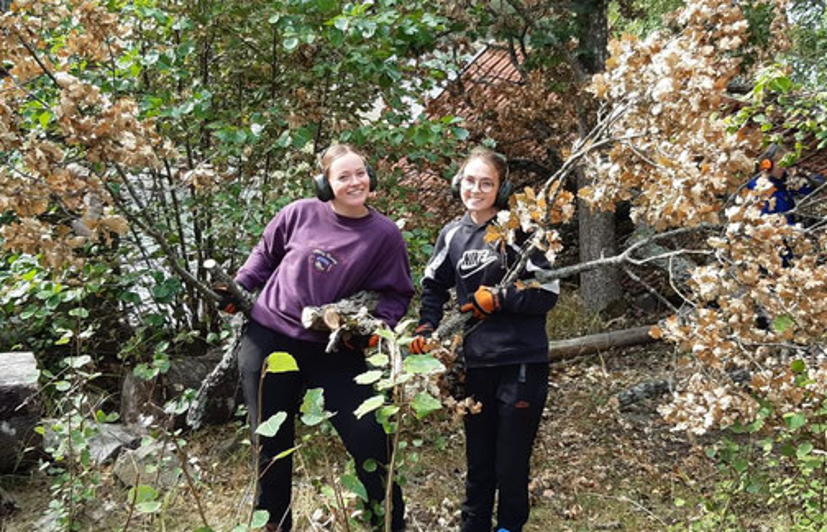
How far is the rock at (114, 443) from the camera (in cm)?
485.5
